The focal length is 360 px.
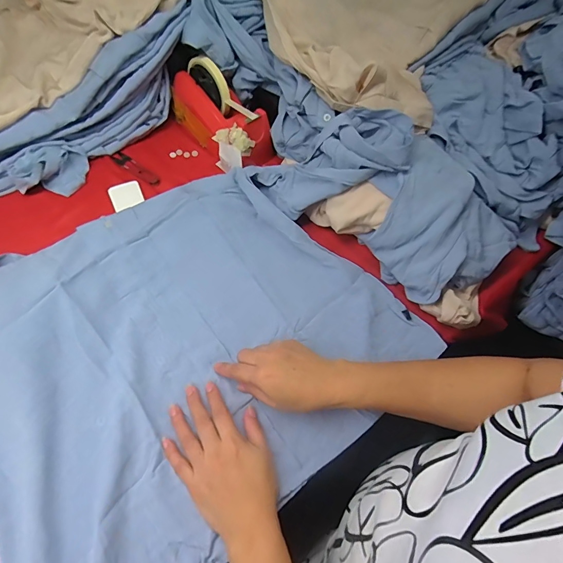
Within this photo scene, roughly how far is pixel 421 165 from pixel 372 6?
0.336 meters

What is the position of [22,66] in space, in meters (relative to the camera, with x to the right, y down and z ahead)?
(-0.390, -0.325, 0.546)

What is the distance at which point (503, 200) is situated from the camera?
53.7cm

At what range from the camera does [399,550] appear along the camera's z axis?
245 mm

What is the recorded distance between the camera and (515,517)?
0.666 ft

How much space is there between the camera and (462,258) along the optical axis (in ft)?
1.537

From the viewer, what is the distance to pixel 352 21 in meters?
0.597

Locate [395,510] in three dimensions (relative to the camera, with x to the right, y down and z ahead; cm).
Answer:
(9.0, 18.0, 28.5)

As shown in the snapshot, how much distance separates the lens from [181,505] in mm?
383

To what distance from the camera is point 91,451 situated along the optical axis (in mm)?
403

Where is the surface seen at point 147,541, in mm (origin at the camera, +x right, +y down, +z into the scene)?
(-136, 264, 368)

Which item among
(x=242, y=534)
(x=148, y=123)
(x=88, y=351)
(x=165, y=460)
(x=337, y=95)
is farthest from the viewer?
(x=148, y=123)

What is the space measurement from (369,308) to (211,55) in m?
0.449

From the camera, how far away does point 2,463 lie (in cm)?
38.3

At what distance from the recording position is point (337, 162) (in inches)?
19.10

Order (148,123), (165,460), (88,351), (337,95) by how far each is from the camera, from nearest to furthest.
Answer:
(165,460), (88,351), (337,95), (148,123)

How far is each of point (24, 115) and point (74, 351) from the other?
1.176 ft

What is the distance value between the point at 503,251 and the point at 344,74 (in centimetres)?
32.6

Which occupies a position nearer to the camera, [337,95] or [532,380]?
[532,380]

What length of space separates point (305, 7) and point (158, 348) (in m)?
0.554

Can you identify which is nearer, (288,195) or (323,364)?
(323,364)

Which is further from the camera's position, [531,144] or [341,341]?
[531,144]

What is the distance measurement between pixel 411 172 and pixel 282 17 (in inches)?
11.93
